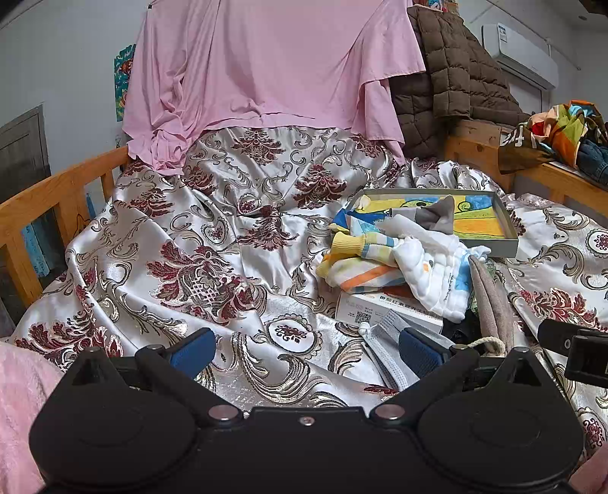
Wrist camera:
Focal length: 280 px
What's the range from the camera to the spot at pixel (318, 334)?
approx. 30.9cm
How far does the camera sit from the spot at pixel (195, 196)?
approx. 61.1cm
Camera distance of the spot at pixel (242, 258)?
approx. 46.5cm
Which is the far one, the spot at pixel (351, 147) or the spot at pixel (300, 304)?
the spot at pixel (351, 147)
Estimate, in the real 3D scene, the distance from the spot at pixel (162, 151) to the spot at pixel (326, 179).
approx. 55.7cm
The spot at pixel (162, 151) — depth?
approx. 80.8cm
